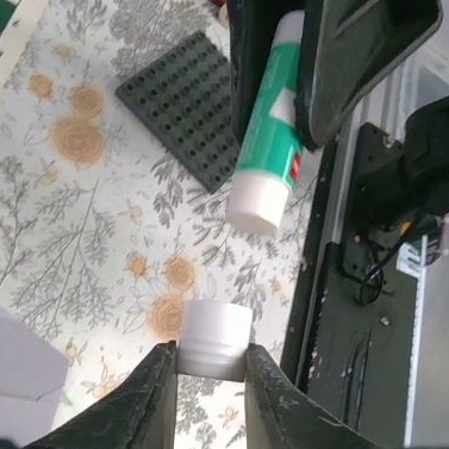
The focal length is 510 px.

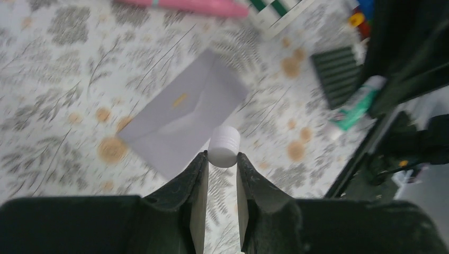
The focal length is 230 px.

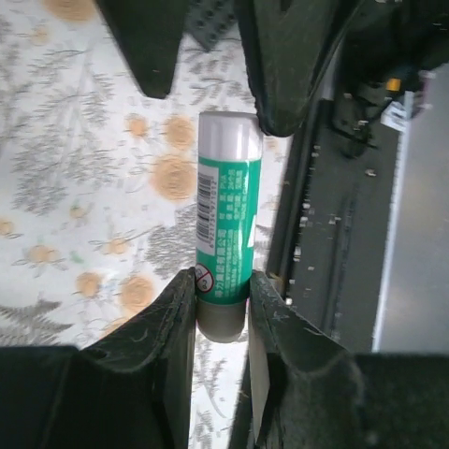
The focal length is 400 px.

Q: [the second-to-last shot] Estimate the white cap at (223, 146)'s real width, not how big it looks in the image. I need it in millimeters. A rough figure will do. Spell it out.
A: eighteen millimetres
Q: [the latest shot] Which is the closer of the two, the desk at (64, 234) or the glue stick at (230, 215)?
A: the glue stick
